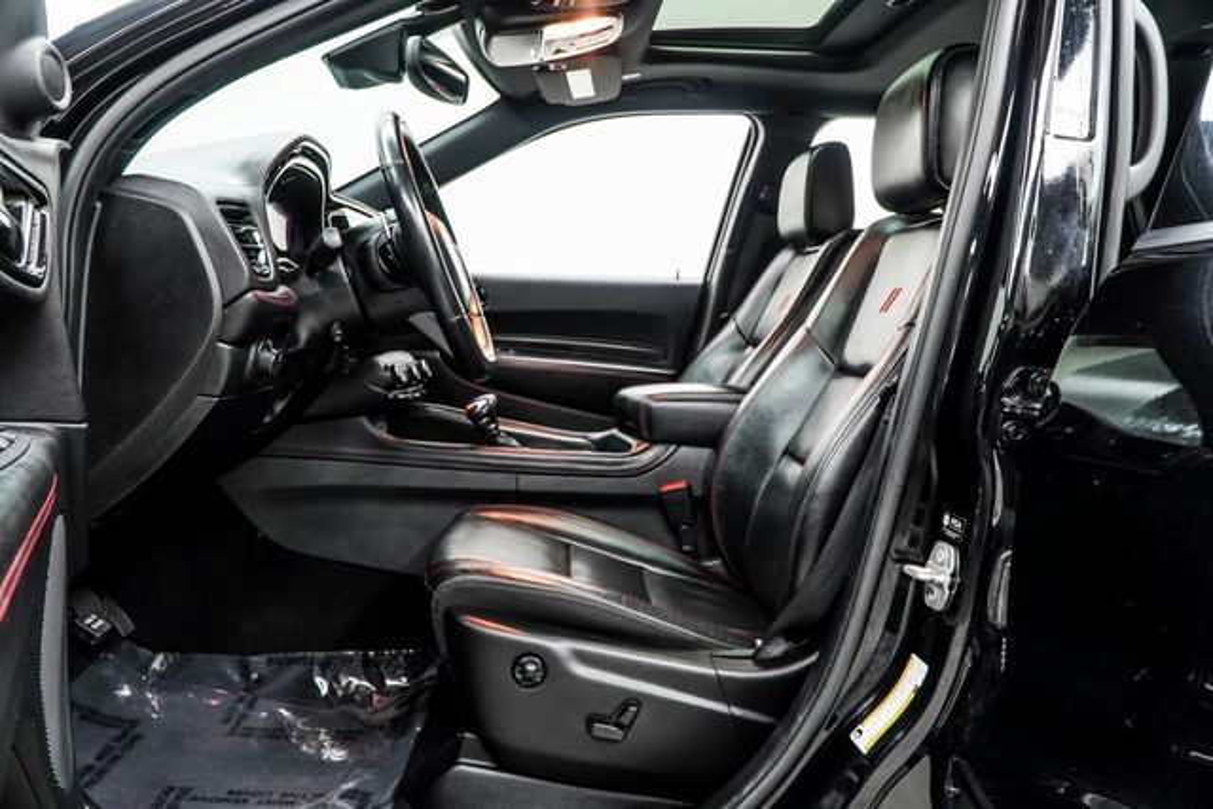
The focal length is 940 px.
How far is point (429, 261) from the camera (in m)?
1.252
